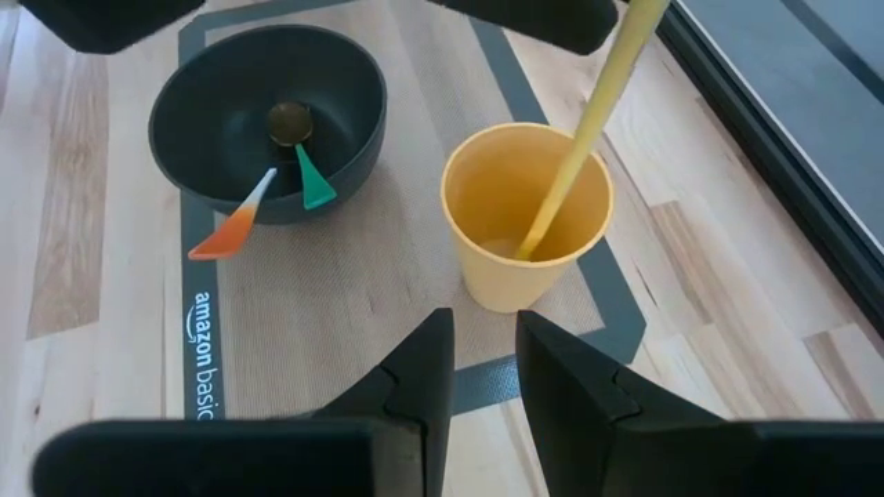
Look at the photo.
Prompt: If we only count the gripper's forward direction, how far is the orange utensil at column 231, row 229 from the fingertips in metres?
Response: about 0.110 meters

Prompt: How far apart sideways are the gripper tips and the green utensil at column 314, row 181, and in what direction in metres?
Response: left 0.082 meters

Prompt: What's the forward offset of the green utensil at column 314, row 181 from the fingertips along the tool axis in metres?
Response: about 0.146 meters

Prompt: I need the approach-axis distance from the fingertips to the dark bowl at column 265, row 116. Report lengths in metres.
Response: about 0.253 meters

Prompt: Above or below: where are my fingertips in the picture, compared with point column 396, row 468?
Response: above

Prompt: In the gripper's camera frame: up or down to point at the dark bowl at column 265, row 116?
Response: up

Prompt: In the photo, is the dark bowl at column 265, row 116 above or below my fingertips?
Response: above

